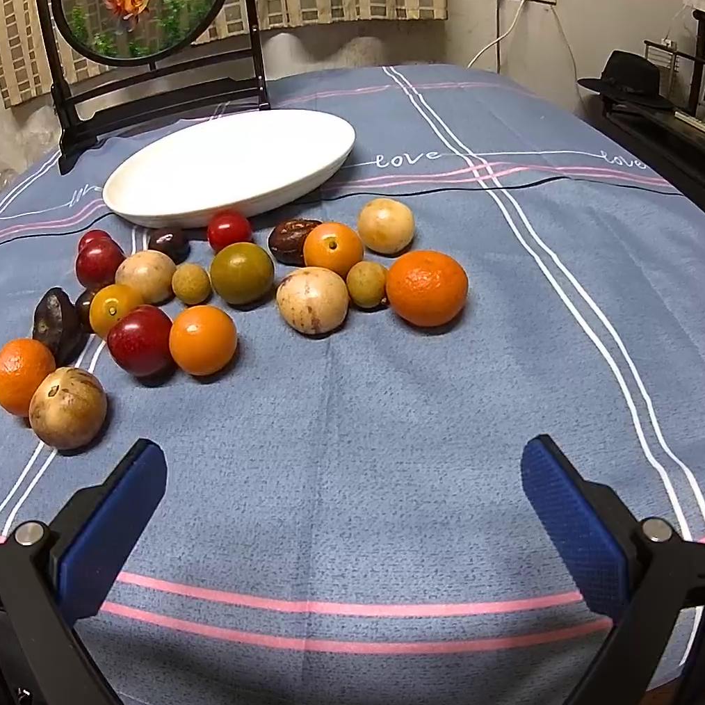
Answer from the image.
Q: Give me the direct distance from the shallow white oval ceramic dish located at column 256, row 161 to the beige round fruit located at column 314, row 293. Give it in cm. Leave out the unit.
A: 26.4
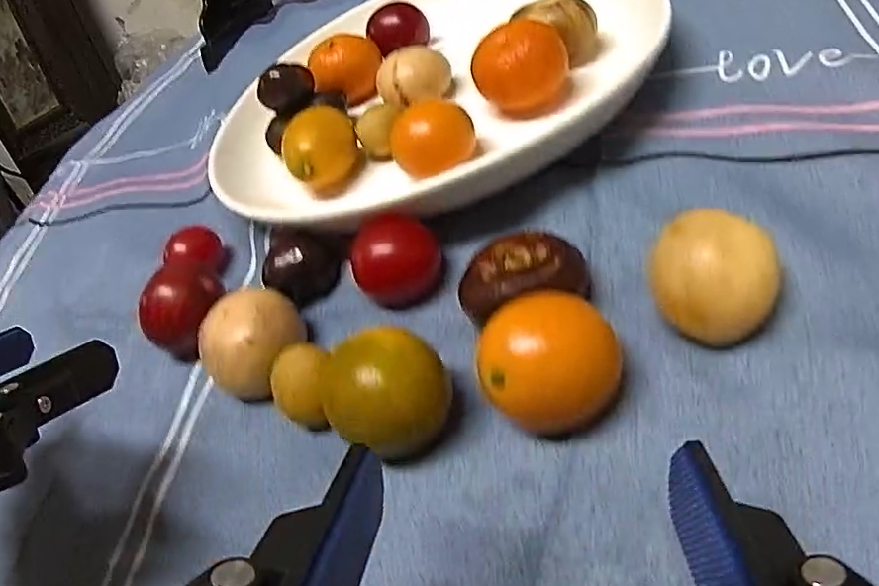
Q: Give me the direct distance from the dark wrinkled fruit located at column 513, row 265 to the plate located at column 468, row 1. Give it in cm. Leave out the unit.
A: 26.2
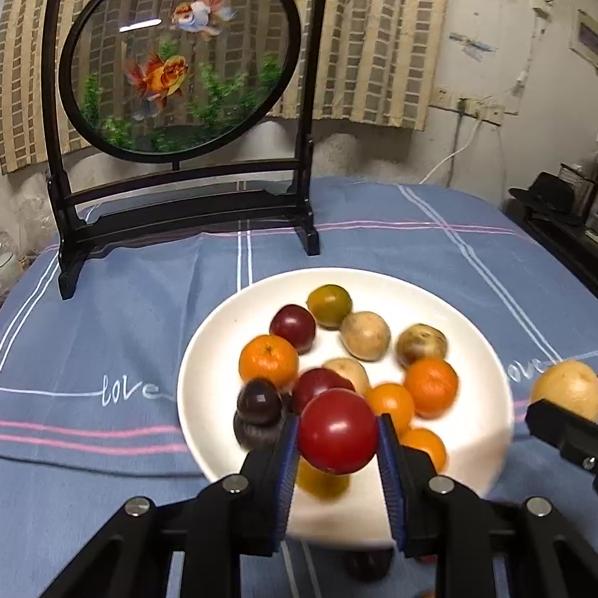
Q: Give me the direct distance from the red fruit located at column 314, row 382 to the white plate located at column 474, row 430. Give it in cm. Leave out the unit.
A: 13.4
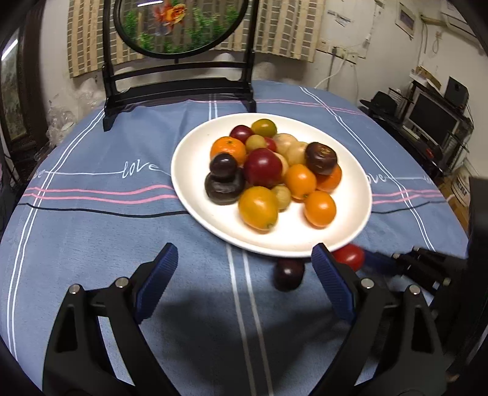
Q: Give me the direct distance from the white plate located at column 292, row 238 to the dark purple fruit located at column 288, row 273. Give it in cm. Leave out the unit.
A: 4.6
